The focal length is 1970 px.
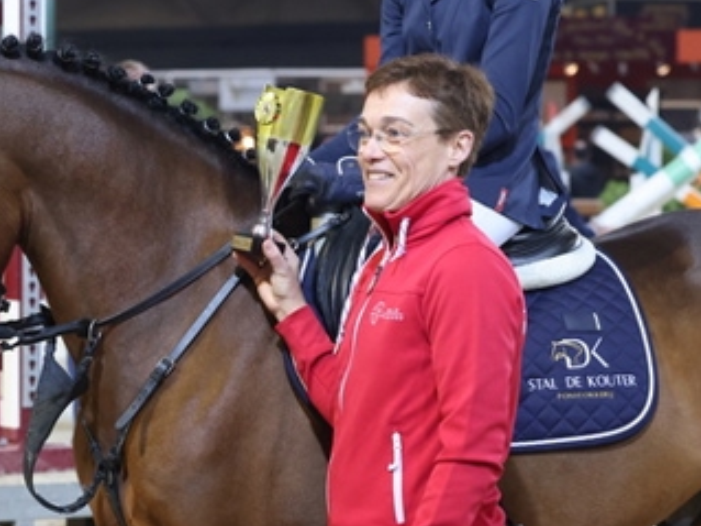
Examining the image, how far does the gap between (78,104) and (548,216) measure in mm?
858

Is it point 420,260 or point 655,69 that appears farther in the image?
point 655,69

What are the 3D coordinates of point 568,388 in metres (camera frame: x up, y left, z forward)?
(-0.22, -0.37, 3.42)

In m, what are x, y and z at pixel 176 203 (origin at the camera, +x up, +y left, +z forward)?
(0.10, 0.30, 3.42)

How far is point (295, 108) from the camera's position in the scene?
3.15 m

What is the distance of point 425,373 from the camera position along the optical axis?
2.47 meters

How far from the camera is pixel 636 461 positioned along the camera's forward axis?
352cm

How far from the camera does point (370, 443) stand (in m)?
2.51

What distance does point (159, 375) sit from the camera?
10.6 feet

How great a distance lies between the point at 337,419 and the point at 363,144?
0.39 metres

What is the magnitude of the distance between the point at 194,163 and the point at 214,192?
63 mm

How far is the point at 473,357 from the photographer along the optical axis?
7.85 ft

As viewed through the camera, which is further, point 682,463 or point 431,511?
point 682,463

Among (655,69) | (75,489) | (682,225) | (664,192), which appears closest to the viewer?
(682,225)

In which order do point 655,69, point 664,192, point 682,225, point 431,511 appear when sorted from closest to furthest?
point 431,511 → point 682,225 → point 664,192 → point 655,69

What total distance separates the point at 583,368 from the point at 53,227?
95 cm

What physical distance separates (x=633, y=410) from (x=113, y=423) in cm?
92

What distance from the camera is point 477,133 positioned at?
8.27 ft

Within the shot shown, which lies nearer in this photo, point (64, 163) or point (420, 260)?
point (420, 260)

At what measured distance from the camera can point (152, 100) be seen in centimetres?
350

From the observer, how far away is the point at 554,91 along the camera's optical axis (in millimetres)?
21986

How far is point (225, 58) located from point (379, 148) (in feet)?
90.2

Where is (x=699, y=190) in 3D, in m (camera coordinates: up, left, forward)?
(0.43, -2.07, 11.74)
